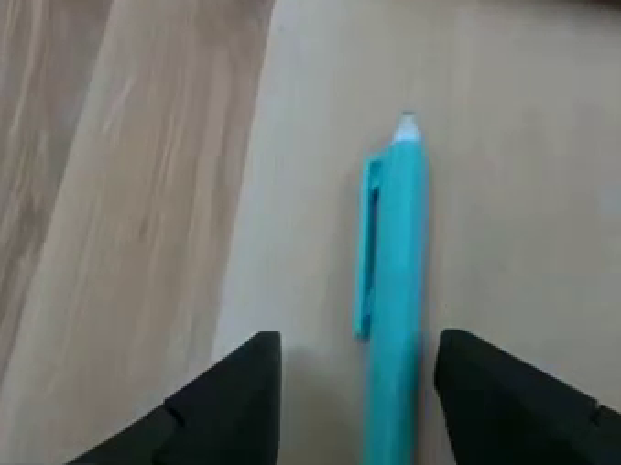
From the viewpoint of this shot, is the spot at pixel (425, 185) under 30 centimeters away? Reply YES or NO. YES
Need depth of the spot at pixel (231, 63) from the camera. 15 centimeters
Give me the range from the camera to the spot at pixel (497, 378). 8 centimeters
